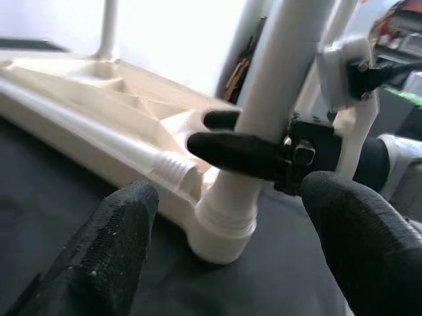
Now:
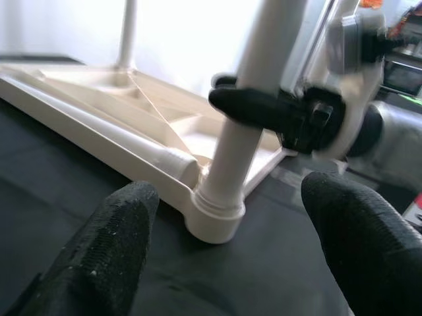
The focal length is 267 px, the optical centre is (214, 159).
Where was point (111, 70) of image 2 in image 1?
[90, 59]
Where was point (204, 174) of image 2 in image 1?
[205, 182]
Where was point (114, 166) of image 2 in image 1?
[99, 172]
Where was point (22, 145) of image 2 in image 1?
out of view
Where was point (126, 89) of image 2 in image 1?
[110, 81]
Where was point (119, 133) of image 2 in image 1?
[103, 135]
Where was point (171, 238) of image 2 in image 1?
[170, 260]
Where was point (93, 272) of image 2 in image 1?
on the gripper
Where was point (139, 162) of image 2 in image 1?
[129, 169]
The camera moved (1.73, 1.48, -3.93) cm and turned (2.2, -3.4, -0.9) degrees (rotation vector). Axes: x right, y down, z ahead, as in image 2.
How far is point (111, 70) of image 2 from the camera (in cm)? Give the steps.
In image 1: (90, 59)
Lens distortion: small
With the camera's turn undone = (90, 59) rotated by (-2.2, 3.4, 0.9) degrees = (112, 71)
Disparity in x = 112 - 111 = 1 px, too small to triangulate
Estimated depth: about 60.8 cm
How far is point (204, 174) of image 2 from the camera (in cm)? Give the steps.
In image 1: (205, 182)
Lens distortion: small
With the camera's turn undone = (205, 182) rotated by (-2.2, 3.4, 0.9) degrees = (220, 192)
Disparity in y = 192 - 174 = 18 px
Pixels from centre = 192 - 159 = 33 px
Depth = (focal length * move down - pixels from centre * move ahead) / disparity = (267 * 1.48 - 33 * (-3.93)) / 18 = (395.16 - (-129.69)) / 18 = 524.85 / 18 = 29.2 cm
